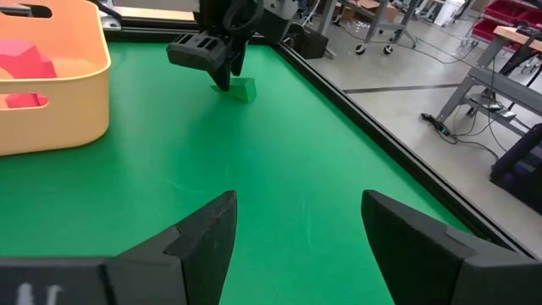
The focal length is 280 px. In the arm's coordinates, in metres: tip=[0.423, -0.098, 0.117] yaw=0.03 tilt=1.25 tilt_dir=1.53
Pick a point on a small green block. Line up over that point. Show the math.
Small green block: pixel (241, 91)
Where the gripper would land: below the picture
Gap right in the picture ≈ -0.033 m
Gap up in the picture ≈ 0.272 m
Picture right, in the arm's axes = (cos(yaw), sin(yaw)) = (cos(0.03), sin(0.03)) = (1.000, 0.030)
Picture up, in the arm's axes = (-sin(yaw), cos(yaw)) = (-0.030, 1.000)
Move = gap right * picture right + gap up * picture up = -0.033 * (1.000, 0.030) + 0.272 * (-0.030, 1.000) = (-0.041, 0.271) m
New position = tip + move = (0.423, -0.098) + (-0.041, 0.271) = (0.382, 0.173) m
Distance to move = sqrt((-0.041)^2 + 0.271^2) = 0.274 m
Lined up already (within 0.02 m)? 0.274 >= 0.02, so no
